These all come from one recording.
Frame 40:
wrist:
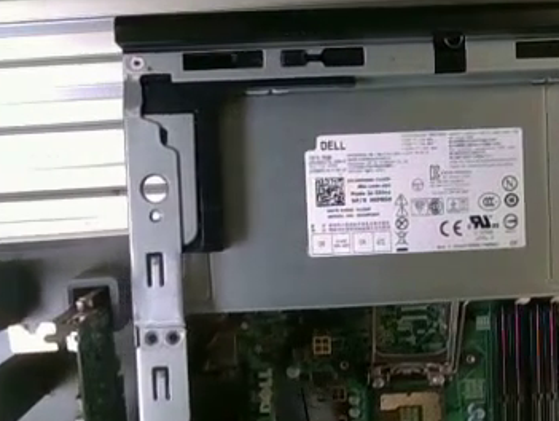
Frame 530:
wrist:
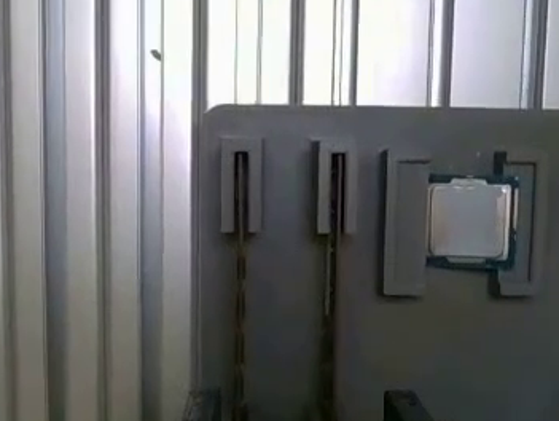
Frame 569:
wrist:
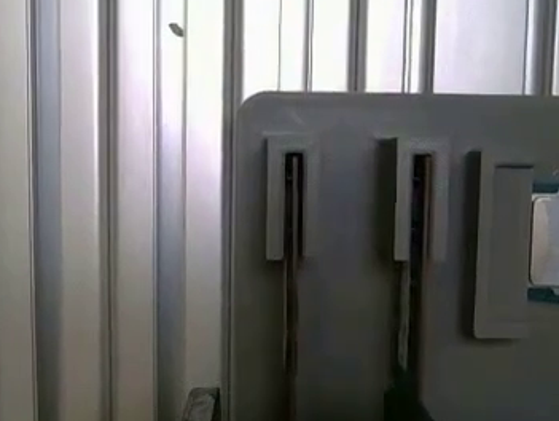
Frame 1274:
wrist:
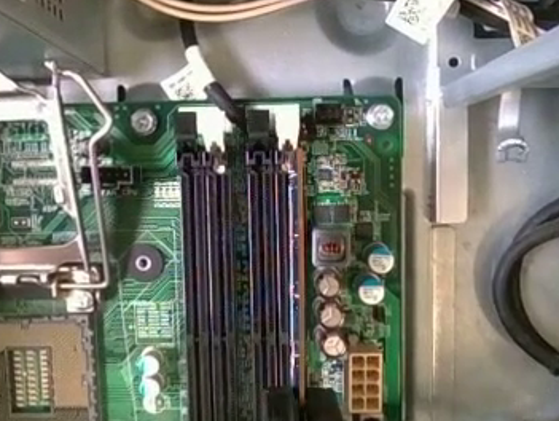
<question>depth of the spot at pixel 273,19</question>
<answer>20 centimeters</answer>
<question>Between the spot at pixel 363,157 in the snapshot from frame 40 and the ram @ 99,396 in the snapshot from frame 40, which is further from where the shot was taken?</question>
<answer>the ram @ 99,396 in the snapshot from frame 40</answer>
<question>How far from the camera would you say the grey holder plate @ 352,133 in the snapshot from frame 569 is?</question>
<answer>20 centimeters</answer>
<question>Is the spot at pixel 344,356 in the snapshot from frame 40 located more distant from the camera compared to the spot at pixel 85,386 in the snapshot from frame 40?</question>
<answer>yes</answer>
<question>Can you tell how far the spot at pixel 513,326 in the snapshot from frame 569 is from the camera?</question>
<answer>20 centimeters</answer>
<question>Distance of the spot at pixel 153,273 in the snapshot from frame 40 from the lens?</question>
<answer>21 centimeters</answer>
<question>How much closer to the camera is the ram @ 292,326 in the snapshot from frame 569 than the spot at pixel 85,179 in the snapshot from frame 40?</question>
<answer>18 centimeters</answer>
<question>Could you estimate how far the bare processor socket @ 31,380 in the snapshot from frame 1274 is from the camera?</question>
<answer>20 centimeters</answer>
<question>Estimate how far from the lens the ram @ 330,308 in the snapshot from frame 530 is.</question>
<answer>26 centimeters</answer>
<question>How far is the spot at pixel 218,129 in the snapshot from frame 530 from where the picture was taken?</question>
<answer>25 centimeters</answer>
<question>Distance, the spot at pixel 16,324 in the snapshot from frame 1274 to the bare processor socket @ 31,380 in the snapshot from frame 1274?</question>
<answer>2 centimeters</answer>
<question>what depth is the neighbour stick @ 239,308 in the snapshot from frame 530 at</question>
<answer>26 centimeters</answer>
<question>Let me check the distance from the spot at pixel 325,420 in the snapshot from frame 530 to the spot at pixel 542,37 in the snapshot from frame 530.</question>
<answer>18 centimeters</answer>
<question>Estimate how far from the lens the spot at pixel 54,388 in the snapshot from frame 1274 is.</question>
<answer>20 centimeters</answer>
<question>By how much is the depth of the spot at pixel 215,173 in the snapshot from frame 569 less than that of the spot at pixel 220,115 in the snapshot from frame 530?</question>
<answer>5 centimeters</answer>
